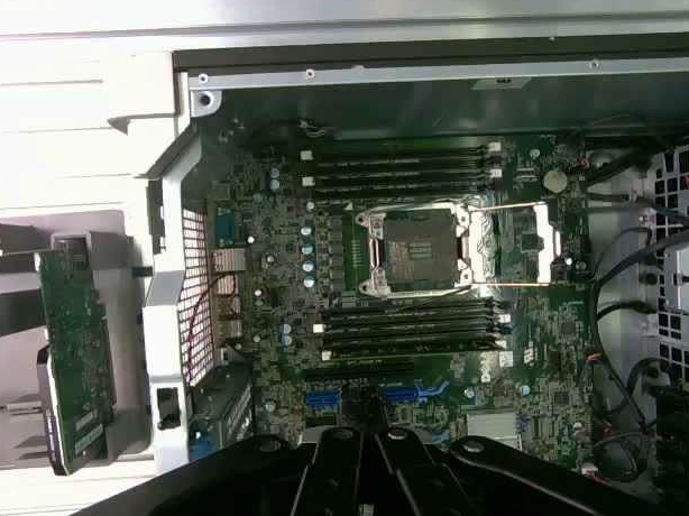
[request] Can you tell how far pixel column 11, row 137 is from the camera? I need it in millimeters. A rough figure will do. Number only.
[reply] 368
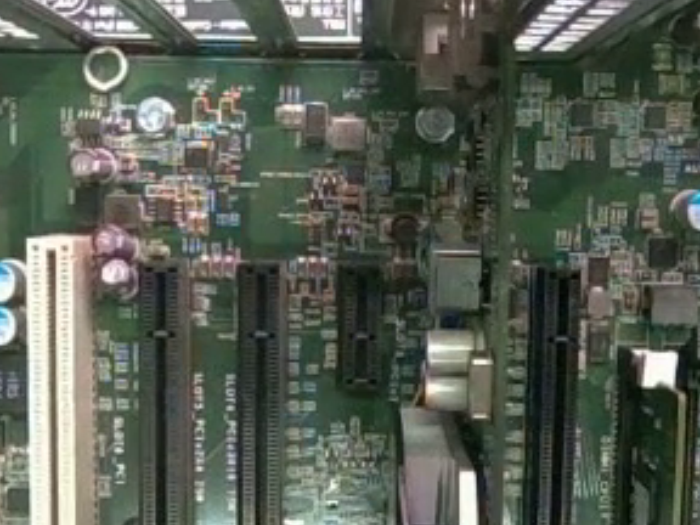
[request] Can you tell how far pixel column 370, row 130 is from the camera? I need it in millimeters. A rough figure will do. Number only.
[reply] 202
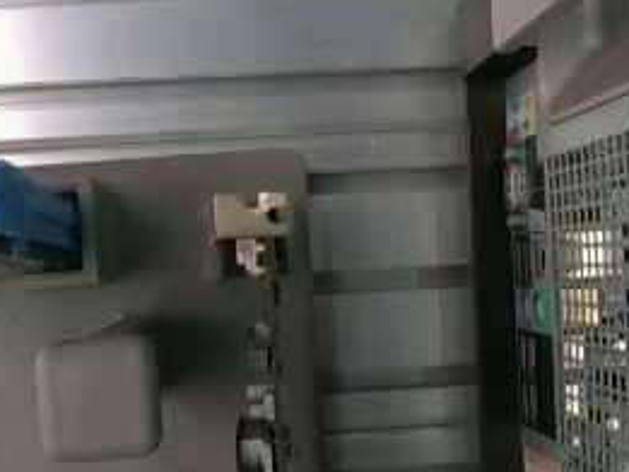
[request] Can you tell how far pixel column 150, row 15 is from the camera? I need it in millimeters. A rough figure will do. Number only.
[reply] 378
